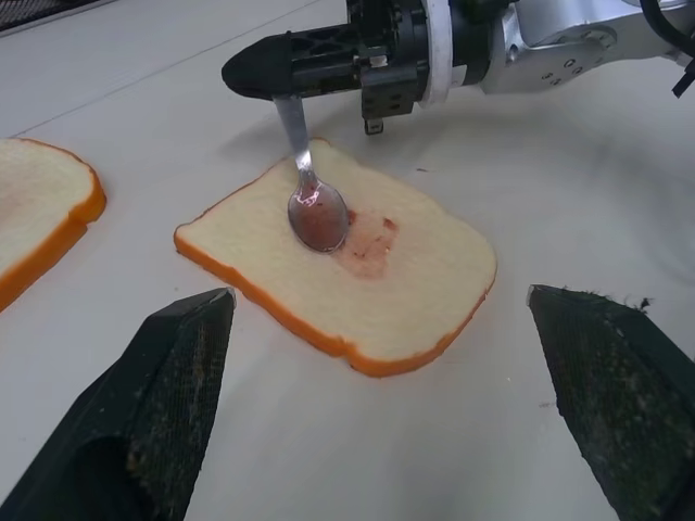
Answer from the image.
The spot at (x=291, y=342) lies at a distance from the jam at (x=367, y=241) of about 7 centimetres.
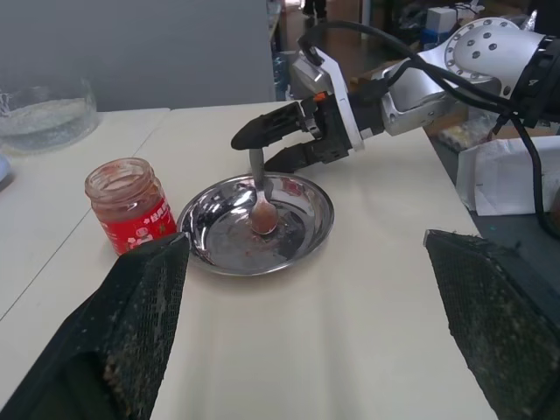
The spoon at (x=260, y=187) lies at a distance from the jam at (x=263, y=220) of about 4 centimetres.
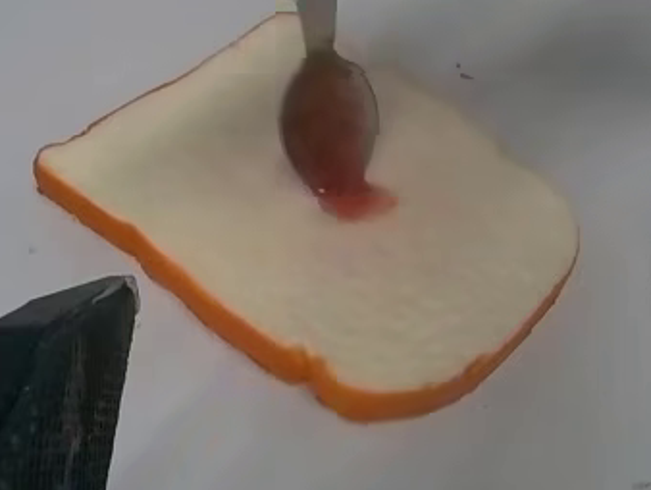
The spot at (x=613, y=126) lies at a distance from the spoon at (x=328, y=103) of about 13 centimetres.
